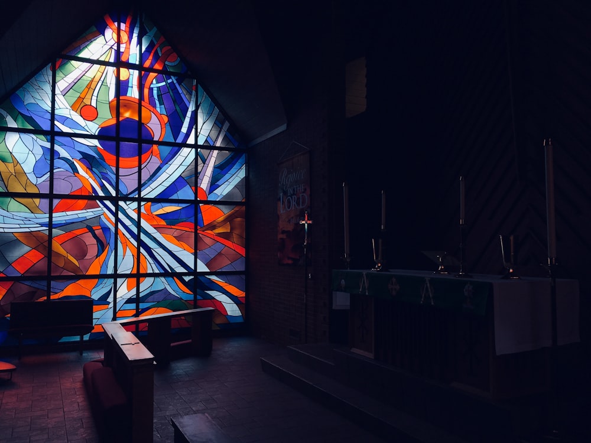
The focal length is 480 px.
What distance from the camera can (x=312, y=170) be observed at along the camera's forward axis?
6852 millimetres

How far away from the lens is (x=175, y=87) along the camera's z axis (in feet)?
28.4

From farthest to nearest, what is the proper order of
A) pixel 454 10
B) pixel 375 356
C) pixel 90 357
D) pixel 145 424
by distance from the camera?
pixel 90 357 → pixel 454 10 → pixel 375 356 → pixel 145 424

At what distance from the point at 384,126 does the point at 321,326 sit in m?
2.82

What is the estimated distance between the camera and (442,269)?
4.15 meters

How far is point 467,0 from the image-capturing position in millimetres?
5375

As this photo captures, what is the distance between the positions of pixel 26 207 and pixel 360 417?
19.9 feet

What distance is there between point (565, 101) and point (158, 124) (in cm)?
636

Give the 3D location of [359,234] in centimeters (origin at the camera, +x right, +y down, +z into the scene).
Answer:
(85, 18, 646)

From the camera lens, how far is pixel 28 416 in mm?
4457

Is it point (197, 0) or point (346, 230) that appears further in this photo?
point (197, 0)

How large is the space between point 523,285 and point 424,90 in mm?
3500

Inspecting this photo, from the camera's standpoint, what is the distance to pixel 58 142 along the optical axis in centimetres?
768

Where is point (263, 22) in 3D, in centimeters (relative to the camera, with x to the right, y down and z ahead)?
(-44, -274, 667)

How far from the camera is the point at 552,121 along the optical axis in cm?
430

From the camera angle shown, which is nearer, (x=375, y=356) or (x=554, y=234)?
(x=554, y=234)

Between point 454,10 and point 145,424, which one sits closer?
point 145,424

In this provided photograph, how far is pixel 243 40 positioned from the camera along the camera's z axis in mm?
7090

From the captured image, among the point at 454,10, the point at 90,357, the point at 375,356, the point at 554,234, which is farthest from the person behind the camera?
the point at 90,357

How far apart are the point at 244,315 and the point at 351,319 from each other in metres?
4.04

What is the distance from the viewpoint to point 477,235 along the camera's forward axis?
5105mm

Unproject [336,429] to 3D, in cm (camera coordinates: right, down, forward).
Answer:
(34, 170, 397)

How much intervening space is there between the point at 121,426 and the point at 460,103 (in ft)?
15.3
